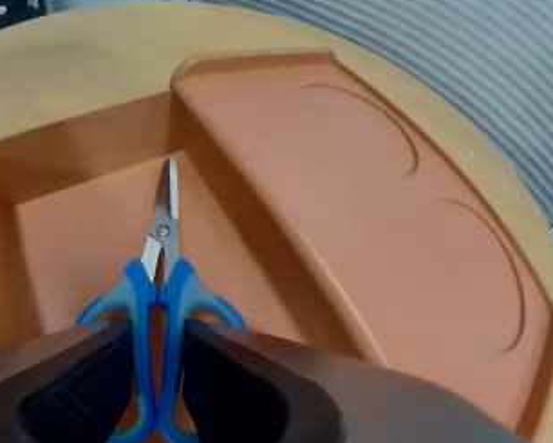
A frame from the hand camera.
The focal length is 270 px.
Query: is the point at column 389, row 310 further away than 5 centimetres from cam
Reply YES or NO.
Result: YES
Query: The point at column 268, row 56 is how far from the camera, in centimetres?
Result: 17.1
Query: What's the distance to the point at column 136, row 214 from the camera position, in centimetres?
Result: 15.2
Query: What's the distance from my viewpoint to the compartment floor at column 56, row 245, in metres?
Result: 0.123
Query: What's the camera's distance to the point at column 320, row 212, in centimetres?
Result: 12.9
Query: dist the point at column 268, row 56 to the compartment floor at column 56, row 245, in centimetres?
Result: 18.4
